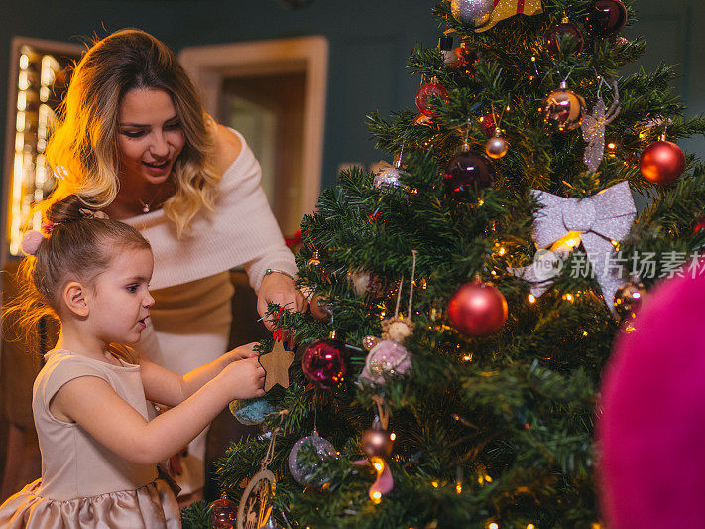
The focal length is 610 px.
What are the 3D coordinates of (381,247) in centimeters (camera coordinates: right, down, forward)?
(4, -2, 80)

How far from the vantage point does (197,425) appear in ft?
3.13

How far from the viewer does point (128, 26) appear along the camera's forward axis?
171 inches

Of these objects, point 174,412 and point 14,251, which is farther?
point 14,251

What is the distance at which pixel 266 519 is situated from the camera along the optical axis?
86 cm

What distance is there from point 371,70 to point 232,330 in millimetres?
2700

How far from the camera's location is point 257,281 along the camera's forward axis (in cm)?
149

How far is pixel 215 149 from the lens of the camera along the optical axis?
1.50m

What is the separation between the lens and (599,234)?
2.53 ft

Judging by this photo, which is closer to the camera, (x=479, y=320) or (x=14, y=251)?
(x=479, y=320)

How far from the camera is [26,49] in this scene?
3820 mm

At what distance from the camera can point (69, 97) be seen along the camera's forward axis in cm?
140

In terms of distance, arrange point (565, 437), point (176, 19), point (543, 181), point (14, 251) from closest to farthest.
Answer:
point (565, 437)
point (543, 181)
point (14, 251)
point (176, 19)

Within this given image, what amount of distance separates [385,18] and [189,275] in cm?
289

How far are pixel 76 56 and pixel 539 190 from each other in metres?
3.95

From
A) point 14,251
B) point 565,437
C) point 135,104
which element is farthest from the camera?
point 14,251

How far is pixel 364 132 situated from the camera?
3859 mm

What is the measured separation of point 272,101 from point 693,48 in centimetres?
372

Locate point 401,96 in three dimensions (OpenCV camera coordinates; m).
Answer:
(0.30, -1.03, 3.77)

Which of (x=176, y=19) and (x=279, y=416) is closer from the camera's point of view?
(x=279, y=416)

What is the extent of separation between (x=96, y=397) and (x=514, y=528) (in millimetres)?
643

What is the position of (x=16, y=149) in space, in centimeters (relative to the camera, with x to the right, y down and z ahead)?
(-209, -72, 382)

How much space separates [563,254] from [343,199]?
0.32 metres
